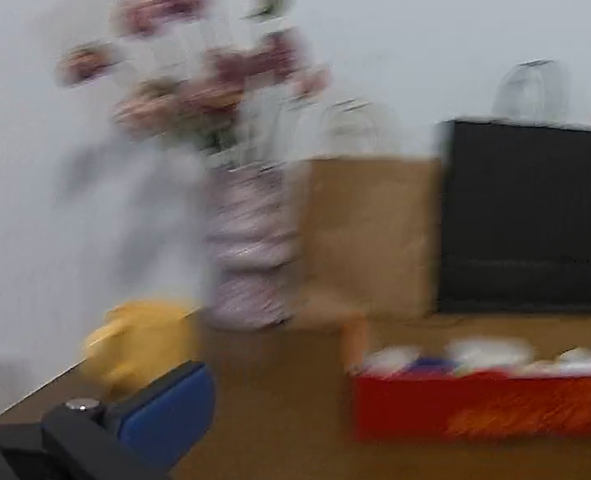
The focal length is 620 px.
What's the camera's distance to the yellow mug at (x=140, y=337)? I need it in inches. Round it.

25 inches

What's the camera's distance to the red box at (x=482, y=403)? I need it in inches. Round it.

20 inches

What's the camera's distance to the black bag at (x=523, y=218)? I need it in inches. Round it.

33 inches

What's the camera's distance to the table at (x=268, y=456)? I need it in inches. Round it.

20 inches

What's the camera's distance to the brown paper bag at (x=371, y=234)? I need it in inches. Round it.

36 inches

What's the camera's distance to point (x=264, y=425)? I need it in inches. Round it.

22 inches

